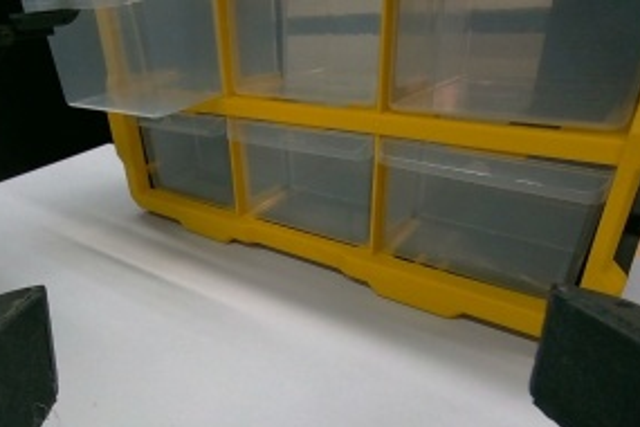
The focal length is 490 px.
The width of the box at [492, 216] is 11.0 centimeters.
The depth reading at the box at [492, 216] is 27.4 centimeters.
